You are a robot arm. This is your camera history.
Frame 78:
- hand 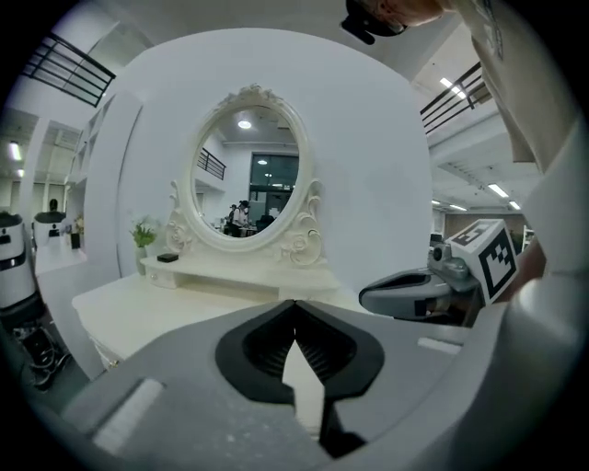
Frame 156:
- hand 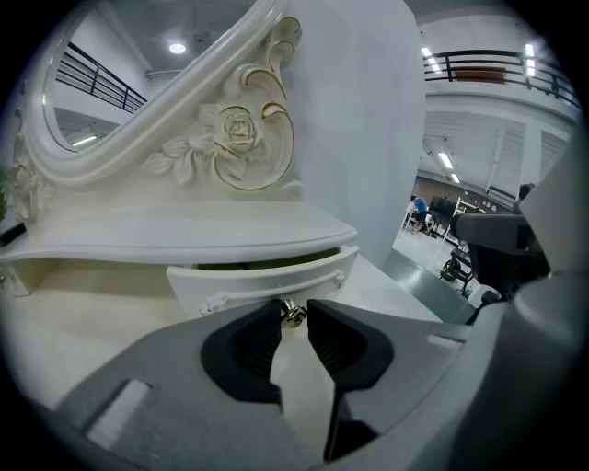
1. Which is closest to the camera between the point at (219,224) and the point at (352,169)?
point at (219,224)
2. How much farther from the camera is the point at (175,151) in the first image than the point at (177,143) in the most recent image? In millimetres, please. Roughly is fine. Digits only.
342
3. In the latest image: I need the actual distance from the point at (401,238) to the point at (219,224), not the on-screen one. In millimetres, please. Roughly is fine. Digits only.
3984
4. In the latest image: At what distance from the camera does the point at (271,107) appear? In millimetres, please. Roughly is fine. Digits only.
158
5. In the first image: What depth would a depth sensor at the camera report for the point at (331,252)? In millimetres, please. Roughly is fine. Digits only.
553
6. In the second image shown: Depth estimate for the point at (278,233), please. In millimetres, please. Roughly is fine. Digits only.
126
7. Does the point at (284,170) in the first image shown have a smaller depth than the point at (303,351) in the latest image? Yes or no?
No.
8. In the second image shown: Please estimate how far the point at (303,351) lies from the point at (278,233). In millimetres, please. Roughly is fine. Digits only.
120
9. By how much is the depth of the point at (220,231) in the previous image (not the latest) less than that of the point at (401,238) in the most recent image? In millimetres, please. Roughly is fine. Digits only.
2449
